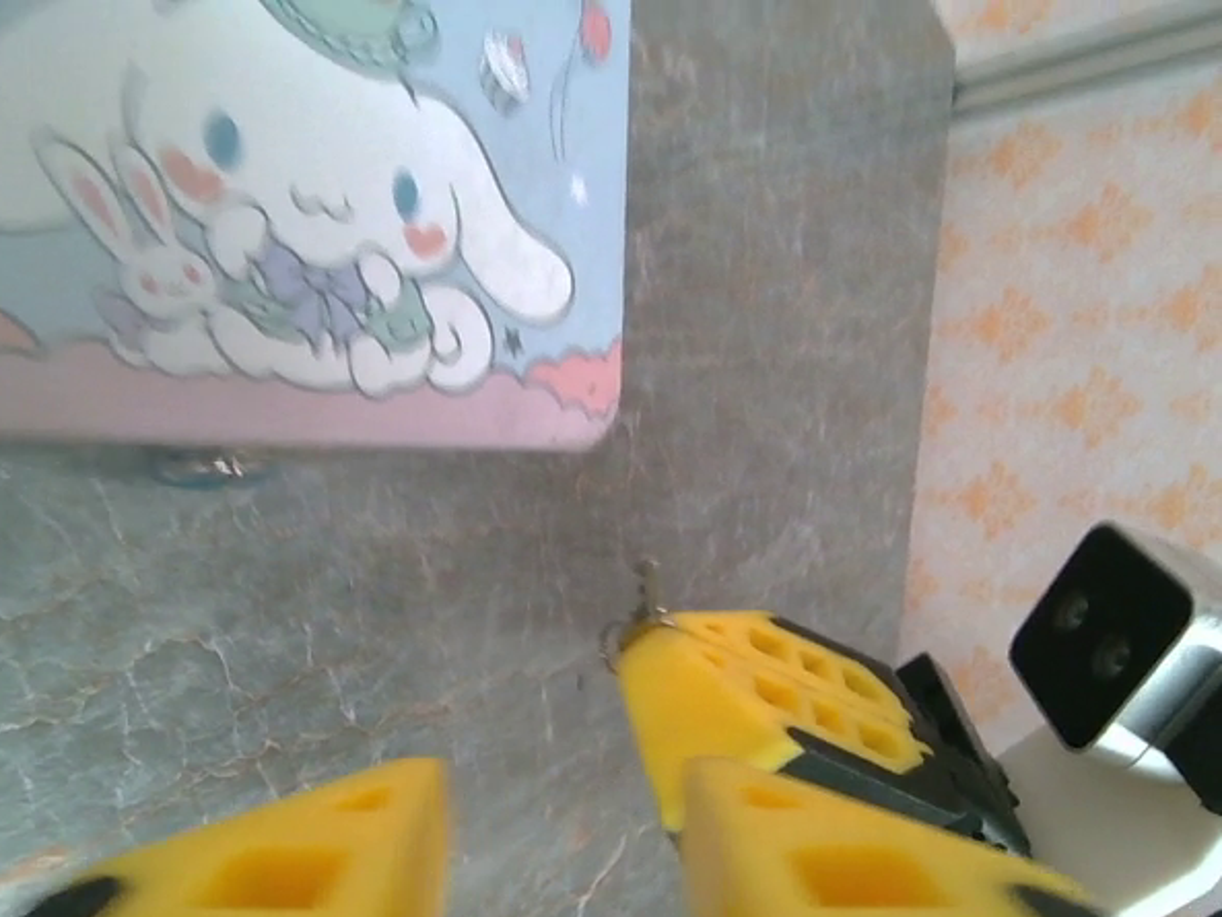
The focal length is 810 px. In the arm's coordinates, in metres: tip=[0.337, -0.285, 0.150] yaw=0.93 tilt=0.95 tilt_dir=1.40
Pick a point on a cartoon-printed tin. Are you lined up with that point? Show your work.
Cartoon-printed tin: pixel (202, 221)
Spot straight below the gripper: (97, 629)
Error right in the image ≈ -0.008 m, after correcting for the viewing angle (in raw pixels, the point is right of the landing spot)
Error up in the image ≈ 0.075 m
Image right, in the arm's axes = (cos(yaw), sin(yaw)) = (cos(0.93), sin(0.93)) = (0.598, 0.802)
Image up, in the arm's axes = (-sin(yaw), cos(yaw)) = (-0.802, 0.598)
Move = error right × image right + error up × image up = -0.008 × (0.598, 0.802) + 0.075 × (-0.802, 0.598) = (-0.065, 0.038) m
New position = tip + move = (0.337, -0.285) + (-0.065, 0.038) = (0.272, -0.247) m
Distance to move = √((-0.065)² + 0.038²) = 0.075 m
Lined up (within 0.02 m)? 0.075 ≥ 0.02, so no
